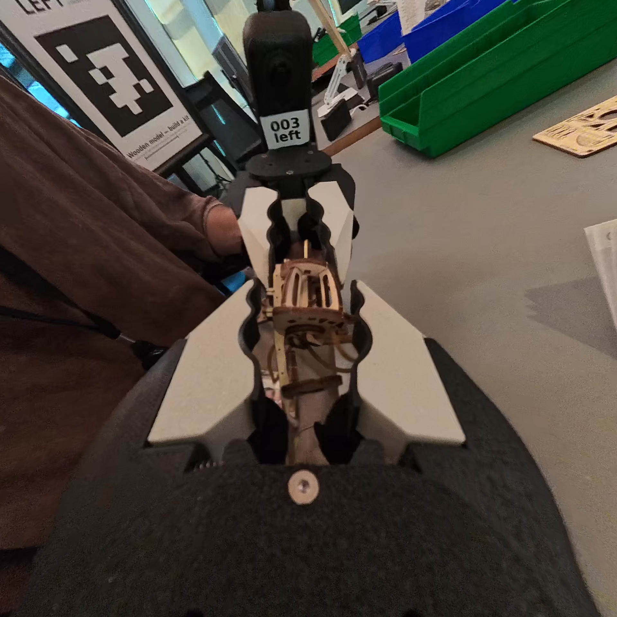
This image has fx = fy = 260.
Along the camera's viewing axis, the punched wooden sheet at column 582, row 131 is 30.4 cm out.
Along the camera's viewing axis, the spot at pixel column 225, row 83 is 404.2 cm out.
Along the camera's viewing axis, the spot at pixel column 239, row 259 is 42.9 cm out.
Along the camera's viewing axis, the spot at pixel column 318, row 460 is 22.3 cm out.
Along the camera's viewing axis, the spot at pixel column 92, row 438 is 21.0 cm out.
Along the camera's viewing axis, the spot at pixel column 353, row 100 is 96.7 cm out.
